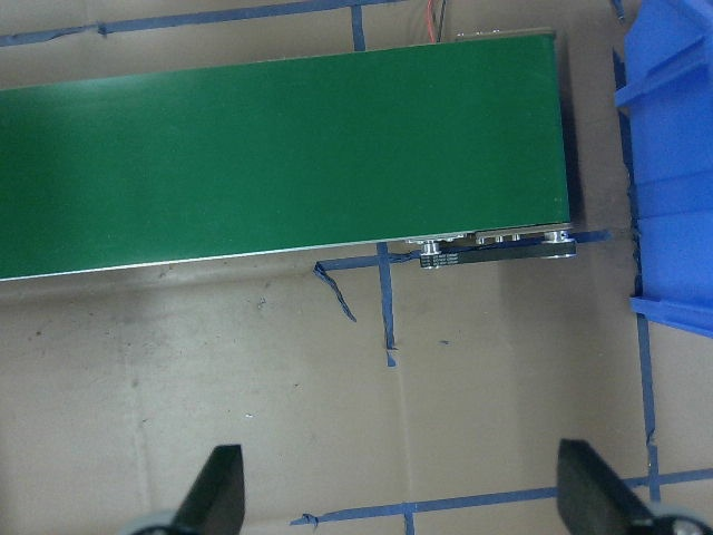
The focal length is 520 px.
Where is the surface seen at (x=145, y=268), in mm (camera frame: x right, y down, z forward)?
(-199, 0, 484)

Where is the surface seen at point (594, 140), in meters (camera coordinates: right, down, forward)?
(0.218, -0.117, 0.480)

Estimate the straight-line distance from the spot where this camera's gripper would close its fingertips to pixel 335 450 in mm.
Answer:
352

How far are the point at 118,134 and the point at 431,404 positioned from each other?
35.9 cm

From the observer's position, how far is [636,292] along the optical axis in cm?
48.6

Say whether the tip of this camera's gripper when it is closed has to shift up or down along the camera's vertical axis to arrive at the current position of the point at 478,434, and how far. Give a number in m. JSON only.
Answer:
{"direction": "down", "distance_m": 0.100}

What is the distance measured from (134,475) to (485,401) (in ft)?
1.116

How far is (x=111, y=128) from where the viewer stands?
41.2 centimetres

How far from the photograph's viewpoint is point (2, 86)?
47.7cm

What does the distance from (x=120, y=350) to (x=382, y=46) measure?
0.374 metres

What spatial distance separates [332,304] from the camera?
1.594ft

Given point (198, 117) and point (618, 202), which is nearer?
point (198, 117)

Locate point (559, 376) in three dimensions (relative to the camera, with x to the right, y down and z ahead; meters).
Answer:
(0.190, 0.103, 0.489)

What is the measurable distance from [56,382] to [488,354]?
1.340ft

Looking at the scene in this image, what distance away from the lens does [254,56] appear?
477 millimetres

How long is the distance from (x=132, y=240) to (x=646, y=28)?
456 millimetres

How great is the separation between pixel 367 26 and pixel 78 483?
0.508 metres

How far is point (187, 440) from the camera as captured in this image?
49.0 cm

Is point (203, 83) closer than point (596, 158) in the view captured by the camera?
Yes

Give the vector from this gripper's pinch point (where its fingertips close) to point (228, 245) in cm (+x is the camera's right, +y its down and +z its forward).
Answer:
(-11.5, -7.5, 25.3)

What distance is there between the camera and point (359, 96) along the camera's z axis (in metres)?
0.411

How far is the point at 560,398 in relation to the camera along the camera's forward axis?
1.608 ft

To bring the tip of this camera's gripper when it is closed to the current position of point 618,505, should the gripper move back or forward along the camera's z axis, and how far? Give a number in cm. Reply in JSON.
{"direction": "back", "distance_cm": 4.9}

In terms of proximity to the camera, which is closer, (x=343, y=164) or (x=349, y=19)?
(x=343, y=164)

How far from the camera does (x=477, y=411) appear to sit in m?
0.490
